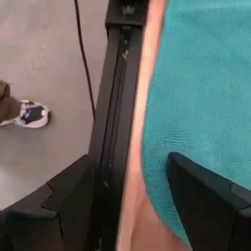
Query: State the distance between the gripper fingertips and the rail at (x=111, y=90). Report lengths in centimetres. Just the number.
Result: 4.3
